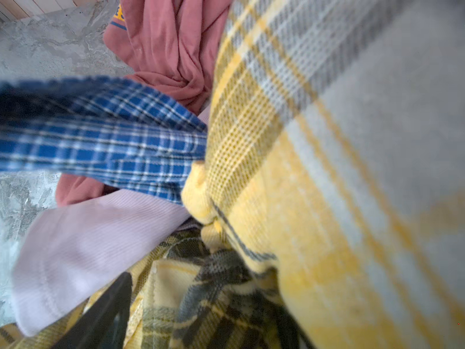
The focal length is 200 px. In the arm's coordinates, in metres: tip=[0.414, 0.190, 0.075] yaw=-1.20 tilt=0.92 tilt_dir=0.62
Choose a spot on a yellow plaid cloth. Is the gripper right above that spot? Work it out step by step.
Yellow plaid cloth: pixel (313, 110)
Where the gripper would land: (226, 275)
Error right in the picture ≈ 0.046 m
Error up in the picture ≈ 0.037 m
Picture right, in the arm's axes = (cos(yaw), sin(yaw)) = (cos(-1.20), sin(-1.20)) = (0.362, -0.932)
Picture up, in the arm's axes = (-sin(yaw), cos(yaw)) = (0.932, 0.362)
Move = error right × picture right + error up × picture up = 0.046 × (0.362, -0.932) + 0.037 × (0.932, 0.362) = (0.051, -0.029) m
Goal = tip + move = (0.414, 0.190) + (0.051, -0.029) = (0.465, 0.161) m
Distance to move = √(0.051² + (-0.029)²) = 0.059 m
Lined up (within 0.02 m)? 0.059 ≥ 0.02, so no
